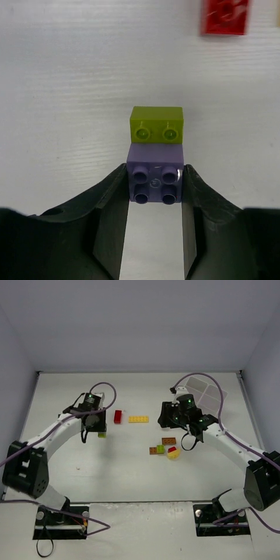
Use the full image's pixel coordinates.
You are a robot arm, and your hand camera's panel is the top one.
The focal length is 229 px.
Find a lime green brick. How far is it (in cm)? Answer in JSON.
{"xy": [157, 124], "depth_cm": 13.2}
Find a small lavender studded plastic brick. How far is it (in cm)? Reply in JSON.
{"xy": [155, 182], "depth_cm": 12.7}
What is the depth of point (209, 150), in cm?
22.7
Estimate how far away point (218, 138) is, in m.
0.223
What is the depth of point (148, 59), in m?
0.191
